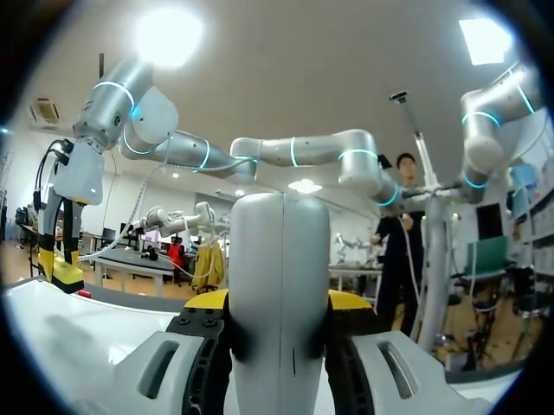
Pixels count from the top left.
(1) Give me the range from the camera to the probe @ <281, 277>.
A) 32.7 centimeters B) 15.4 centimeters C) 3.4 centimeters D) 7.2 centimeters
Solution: D
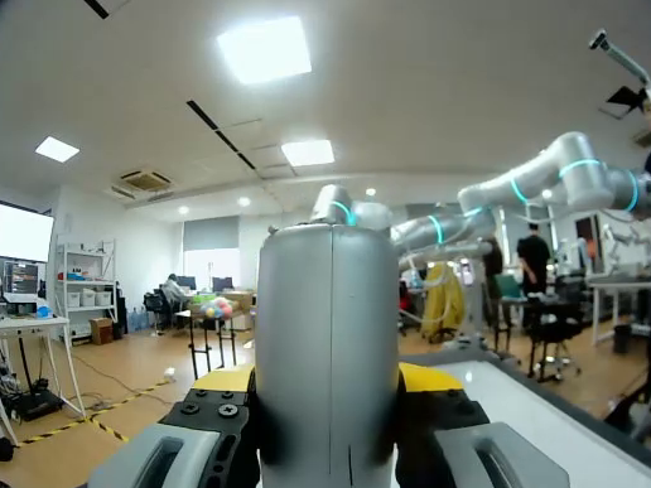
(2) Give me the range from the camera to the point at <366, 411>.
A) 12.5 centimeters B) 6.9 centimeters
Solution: B
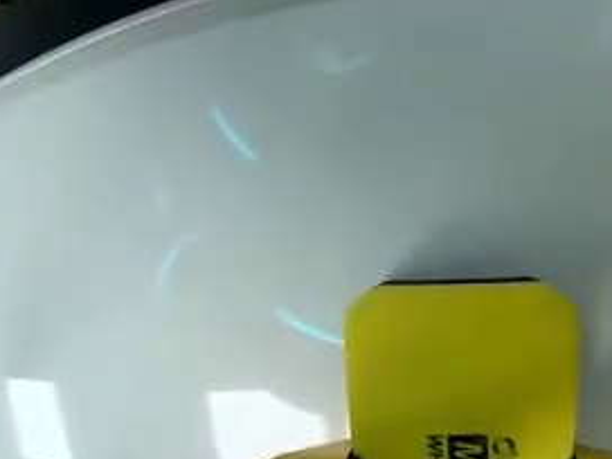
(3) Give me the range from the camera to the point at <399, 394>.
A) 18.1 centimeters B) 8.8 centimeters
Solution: B
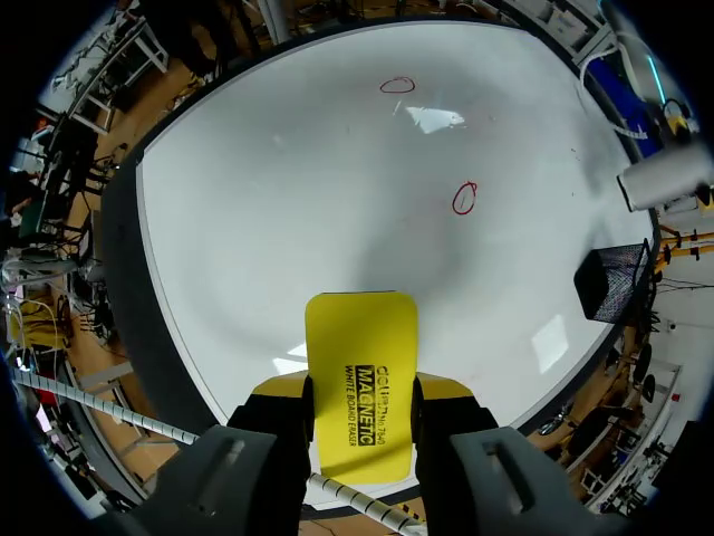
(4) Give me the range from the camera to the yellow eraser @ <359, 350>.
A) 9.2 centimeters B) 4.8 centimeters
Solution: A
